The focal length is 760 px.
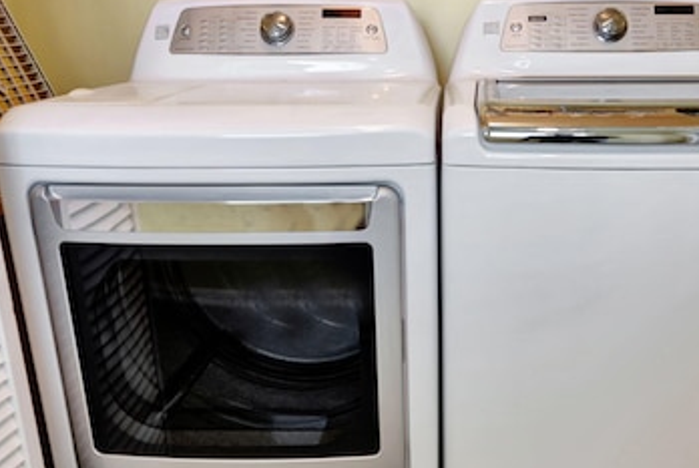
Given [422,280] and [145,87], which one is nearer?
[422,280]

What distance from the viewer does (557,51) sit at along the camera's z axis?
4.66ft

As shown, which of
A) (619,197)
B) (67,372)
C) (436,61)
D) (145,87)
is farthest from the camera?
(436,61)

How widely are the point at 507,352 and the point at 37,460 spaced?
68 centimetres

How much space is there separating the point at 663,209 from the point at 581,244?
114mm

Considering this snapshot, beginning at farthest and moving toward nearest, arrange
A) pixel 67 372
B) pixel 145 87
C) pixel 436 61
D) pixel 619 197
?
pixel 436 61 > pixel 145 87 > pixel 67 372 > pixel 619 197

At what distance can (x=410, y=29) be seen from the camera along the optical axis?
4.88 ft

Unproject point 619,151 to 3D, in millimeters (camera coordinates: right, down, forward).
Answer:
(344, -105, 944)

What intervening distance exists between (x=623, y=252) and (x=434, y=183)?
0.27 m

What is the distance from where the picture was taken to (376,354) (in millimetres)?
1078

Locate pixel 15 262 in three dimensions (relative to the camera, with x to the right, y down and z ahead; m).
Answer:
(-0.45, 0.04, 1.12)

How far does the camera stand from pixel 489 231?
1.00 metres

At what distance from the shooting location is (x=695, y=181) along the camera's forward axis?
0.94m

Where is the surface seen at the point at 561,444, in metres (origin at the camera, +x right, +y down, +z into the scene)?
(0.31, 0.31, 1.07)

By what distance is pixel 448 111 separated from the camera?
3.41 feet

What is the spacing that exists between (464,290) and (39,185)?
579 mm

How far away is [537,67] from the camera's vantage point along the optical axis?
142 cm

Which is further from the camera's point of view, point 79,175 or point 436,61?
point 436,61

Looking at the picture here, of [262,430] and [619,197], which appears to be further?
[262,430]

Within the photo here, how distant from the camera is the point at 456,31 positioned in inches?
66.1

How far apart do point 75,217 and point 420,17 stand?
0.91 metres

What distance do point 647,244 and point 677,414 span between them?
0.87ft

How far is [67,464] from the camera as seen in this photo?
3.98 feet
